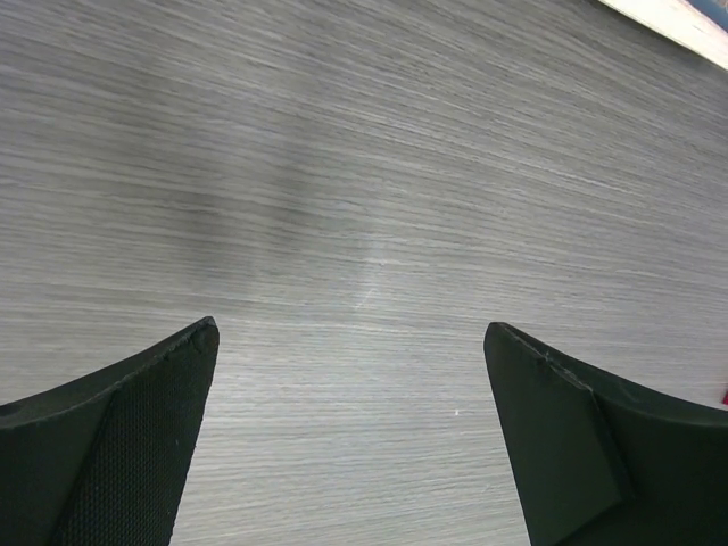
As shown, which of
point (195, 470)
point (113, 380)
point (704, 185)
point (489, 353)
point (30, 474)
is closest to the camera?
point (30, 474)

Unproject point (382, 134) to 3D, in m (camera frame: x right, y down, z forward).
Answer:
(0.009, -0.069, 0.218)

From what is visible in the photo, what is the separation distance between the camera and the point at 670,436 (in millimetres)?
64

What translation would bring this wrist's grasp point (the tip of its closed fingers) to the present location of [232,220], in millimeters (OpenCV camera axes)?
(-56, -43, 49)

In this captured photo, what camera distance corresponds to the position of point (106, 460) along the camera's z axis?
0.08m

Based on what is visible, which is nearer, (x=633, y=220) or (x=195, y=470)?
(x=195, y=470)

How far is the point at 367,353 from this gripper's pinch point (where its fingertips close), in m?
0.10

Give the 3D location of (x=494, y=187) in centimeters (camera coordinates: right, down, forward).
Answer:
(7.3, -5.0, 25.0)

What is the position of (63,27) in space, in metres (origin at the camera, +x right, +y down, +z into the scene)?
(-0.109, -0.090, 0.160)

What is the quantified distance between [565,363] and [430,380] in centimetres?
16.3

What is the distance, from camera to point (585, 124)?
267 mm

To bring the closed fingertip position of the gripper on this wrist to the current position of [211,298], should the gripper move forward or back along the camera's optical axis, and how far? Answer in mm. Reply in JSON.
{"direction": "forward", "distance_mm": 53}

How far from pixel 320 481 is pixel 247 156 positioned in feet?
0.58

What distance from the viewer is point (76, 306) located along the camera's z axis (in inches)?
7.14

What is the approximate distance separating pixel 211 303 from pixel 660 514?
0.18m

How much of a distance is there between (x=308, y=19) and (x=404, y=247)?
4.52 inches

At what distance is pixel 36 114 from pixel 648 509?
213 mm

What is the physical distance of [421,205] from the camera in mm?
234

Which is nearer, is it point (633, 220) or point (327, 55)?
point (327, 55)

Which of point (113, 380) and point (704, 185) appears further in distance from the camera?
point (704, 185)

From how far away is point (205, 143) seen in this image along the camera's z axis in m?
0.19

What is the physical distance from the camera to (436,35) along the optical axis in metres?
0.22

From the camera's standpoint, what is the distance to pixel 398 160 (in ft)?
0.73

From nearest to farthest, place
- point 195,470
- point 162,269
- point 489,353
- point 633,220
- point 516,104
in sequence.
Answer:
point 489,353
point 162,269
point 195,470
point 516,104
point 633,220

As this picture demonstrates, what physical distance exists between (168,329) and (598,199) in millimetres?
263

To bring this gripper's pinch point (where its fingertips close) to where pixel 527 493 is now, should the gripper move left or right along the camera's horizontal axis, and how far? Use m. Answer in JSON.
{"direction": "right", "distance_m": 0.046}

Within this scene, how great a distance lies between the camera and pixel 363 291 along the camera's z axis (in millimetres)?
232
